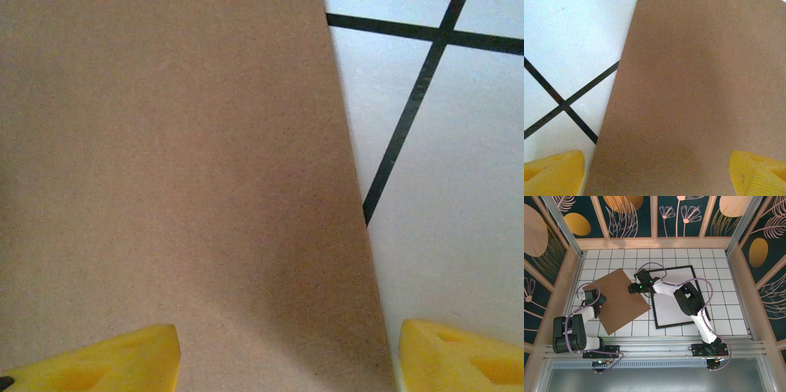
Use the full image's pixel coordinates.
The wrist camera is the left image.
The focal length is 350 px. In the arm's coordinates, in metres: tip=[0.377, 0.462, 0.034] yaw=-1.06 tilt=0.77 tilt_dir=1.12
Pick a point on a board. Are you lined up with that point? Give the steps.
Board: at (175, 175)
Where the gripper would land if lowered straight down: (310, 330)
Error right in the picture ≈ -0.056 m
Error up in the picture ≈ 0.056 m
Picture right, in the arm's axes = (cos(yaw), sin(yaw)) = (cos(-1.06), sin(-1.06)) = (0.489, -0.872)
Picture up, in the arm's axes = (-sin(yaw), cos(yaw)) = (0.872, 0.489)
Move = error right * picture right + error up * picture up = -0.056 * (0.489, -0.872) + 0.056 * (0.872, 0.489) = (0.021, 0.076) m
Target = tip + move = (0.377, 0.462) + (0.021, 0.076) = (0.398, 0.538) m
Length of the move = sqrt(0.021^2 + 0.076^2) = 0.079 m
Lined up (within 0.02 m)? 0.079 >= 0.02, so no
